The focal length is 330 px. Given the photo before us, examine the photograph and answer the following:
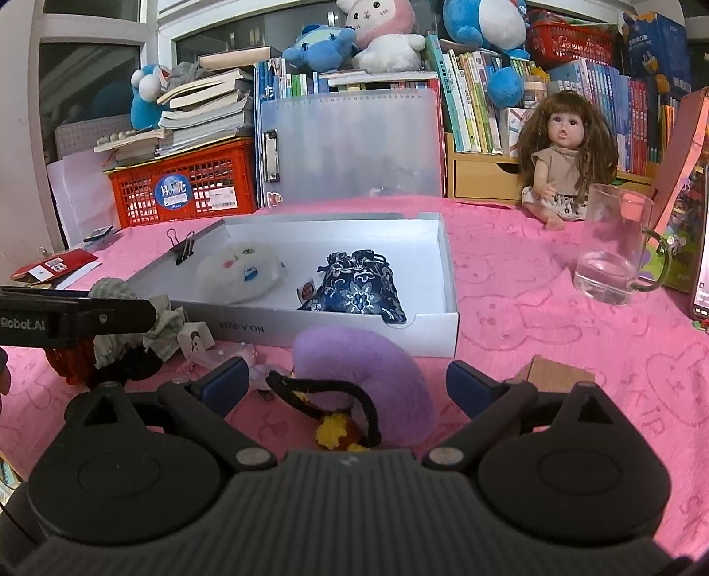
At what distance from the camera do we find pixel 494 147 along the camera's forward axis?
574 mm

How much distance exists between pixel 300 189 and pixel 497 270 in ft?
1.289

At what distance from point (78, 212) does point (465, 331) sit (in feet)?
2.505

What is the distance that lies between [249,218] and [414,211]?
0.251 meters

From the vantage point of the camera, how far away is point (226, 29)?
673 millimetres

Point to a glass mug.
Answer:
[613, 262]

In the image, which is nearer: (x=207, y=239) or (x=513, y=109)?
(x=207, y=239)

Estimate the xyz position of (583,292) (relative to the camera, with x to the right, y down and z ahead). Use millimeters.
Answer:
(224, 10, 259)

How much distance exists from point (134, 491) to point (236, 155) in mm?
620

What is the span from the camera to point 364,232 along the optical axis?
408mm

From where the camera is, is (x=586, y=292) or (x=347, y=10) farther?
(x=347, y=10)

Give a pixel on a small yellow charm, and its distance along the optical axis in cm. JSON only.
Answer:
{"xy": [333, 427], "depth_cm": 13.0}

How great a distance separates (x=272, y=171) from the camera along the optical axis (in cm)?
56.6

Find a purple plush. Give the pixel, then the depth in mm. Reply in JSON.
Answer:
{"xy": [367, 367], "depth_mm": 133}

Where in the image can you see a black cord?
(319,394)

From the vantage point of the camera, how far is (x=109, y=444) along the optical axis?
49 mm

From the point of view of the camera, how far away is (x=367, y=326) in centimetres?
20.2

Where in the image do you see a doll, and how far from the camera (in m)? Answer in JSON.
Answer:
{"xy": [563, 155], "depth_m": 0.436}

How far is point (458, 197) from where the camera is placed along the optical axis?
573mm

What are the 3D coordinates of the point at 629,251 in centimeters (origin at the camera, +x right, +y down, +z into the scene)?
(27.7, -3.0, 24.0)

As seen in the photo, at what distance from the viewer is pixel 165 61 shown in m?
0.689

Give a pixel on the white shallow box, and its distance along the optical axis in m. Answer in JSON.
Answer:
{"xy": [425, 336], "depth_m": 0.200}

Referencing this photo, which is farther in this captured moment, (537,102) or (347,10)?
(347,10)
